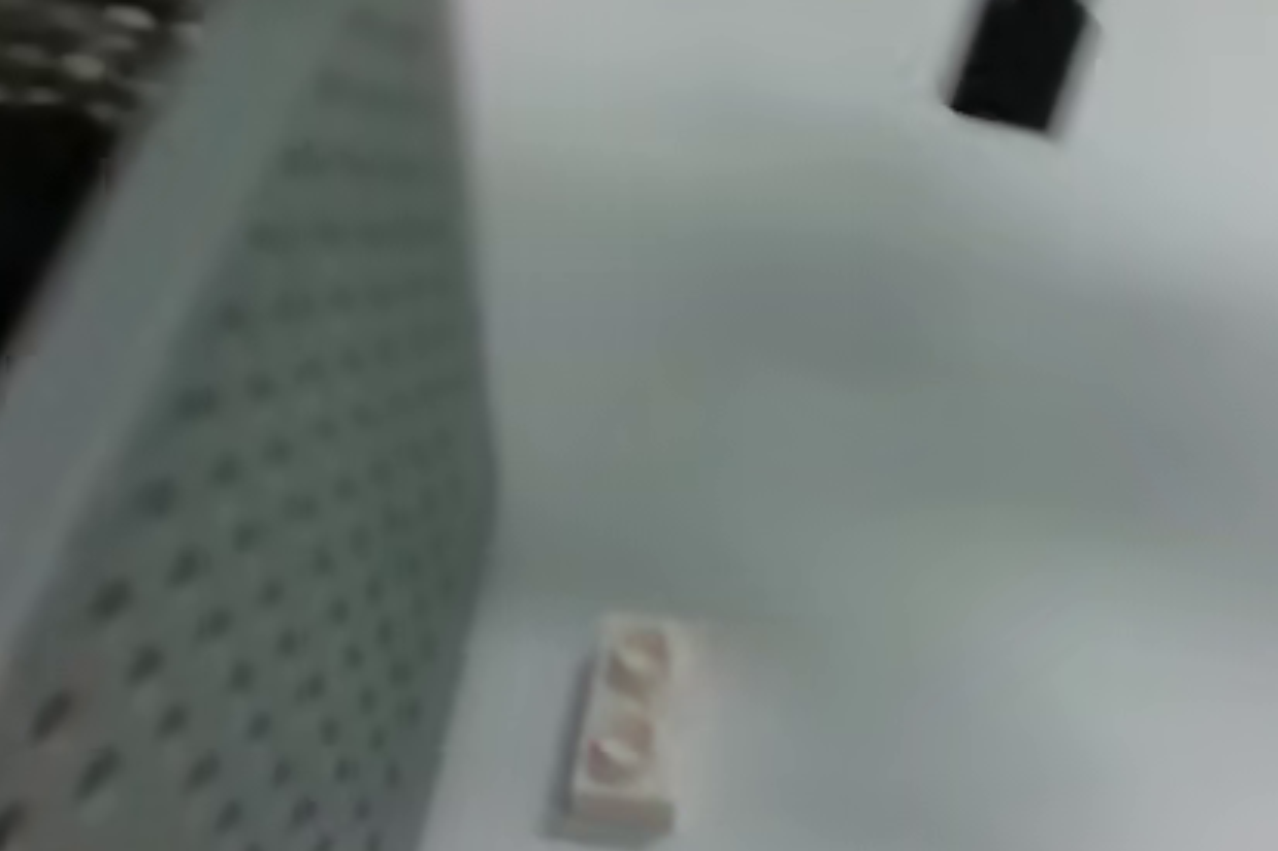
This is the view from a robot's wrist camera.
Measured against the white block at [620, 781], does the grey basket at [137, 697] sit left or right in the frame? left
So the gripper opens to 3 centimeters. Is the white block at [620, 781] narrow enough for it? yes
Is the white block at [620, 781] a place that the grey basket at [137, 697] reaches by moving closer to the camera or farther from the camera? farther
